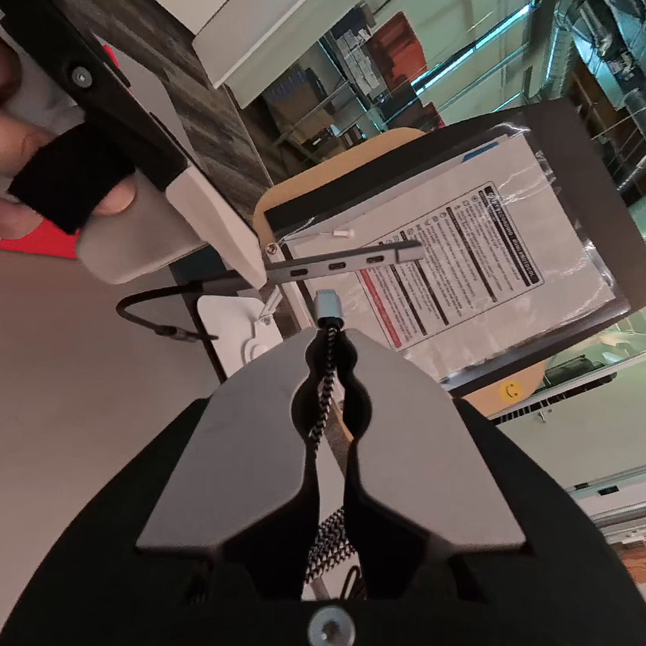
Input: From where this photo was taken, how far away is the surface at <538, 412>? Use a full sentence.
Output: Judging by eye, the surface at <538, 412> is 13.8 ft from the camera.
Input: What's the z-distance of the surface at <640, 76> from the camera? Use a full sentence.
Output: From the lens, the surface at <640, 76> is about 11.3 ft away.
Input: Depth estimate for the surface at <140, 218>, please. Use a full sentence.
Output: In this image, the depth of the surface at <140, 218> is roughly 0.5 ft.
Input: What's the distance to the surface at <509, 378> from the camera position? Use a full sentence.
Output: The scene depth at the surface at <509, 378> is 1.4 ft.
